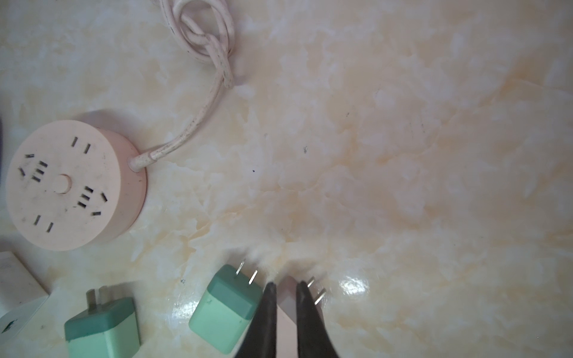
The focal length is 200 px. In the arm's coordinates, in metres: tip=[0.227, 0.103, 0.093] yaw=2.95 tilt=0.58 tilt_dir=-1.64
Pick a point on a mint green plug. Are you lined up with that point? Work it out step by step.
Mint green plug: at (102, 334)
Spot straight below the gripper: (292, 252)
Gap right in the picture ≈ -0.148 m
Gap up in the picture ≈ -0.056 m
Picture right, in the arm's axes = (cos(yaw), sin(yaw)) = (cos(2.95), sin(2.95)) = (-0.982, 0.190)
Picture up, in the arm's axes = (-sin(yaw), cos(yaw)) = (-0.190, -0.982)
Move = gap right × picture right + gap up × picture up = -0.148 × (-0.982, 0.190) + (-0.056) × (-0.190, -0.982) = (0.156, 0.027) m
Target = tip + move = (0.227, 0.103) + (0.156, 0.027) = (0.383, 0.130) m
Distance to move = √(0.156² + 0.027²) = 0.158 m
Lined up (within 0.02 m)? 0.158 ≥ 0.02, so no
